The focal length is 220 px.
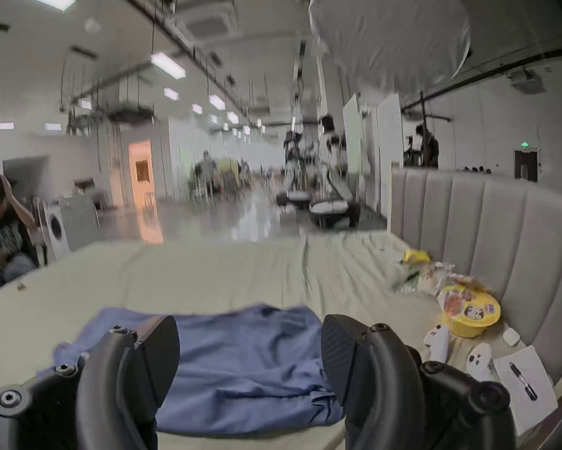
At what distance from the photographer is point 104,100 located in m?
4.974

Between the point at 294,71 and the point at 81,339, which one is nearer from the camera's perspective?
the point at 81,339

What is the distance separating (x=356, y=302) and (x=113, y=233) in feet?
15.154

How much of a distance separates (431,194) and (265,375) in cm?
82.8

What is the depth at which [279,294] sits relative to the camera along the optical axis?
0.633 meters

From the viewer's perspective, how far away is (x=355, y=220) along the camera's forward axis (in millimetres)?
2922

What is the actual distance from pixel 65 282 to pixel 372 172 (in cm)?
417.2

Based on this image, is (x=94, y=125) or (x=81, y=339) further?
(x=94, y=125)

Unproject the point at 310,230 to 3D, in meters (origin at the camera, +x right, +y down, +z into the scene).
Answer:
(0.420, 0.076, 3.075)

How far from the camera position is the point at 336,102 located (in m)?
5.419

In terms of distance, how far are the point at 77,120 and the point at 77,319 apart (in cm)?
830.2

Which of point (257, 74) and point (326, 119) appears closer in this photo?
point (326, 119)

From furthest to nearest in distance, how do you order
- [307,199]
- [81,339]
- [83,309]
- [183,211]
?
[183,211]
[307,199]
[83,309]
[81,339]

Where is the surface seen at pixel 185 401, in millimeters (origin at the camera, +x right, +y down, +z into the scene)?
(-155, 313, 273)

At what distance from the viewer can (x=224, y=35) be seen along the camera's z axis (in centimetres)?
267.1

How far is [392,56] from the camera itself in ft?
2.686

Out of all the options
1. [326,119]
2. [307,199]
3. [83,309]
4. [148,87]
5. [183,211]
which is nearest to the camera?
[83,309]

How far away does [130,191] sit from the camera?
646.5 centimetres

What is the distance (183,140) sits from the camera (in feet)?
22.155

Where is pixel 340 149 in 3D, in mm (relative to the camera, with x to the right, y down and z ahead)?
(817, -992, 2748)

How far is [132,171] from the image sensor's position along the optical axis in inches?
250.26

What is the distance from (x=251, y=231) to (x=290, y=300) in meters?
2.733

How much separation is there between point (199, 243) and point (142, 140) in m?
7.428
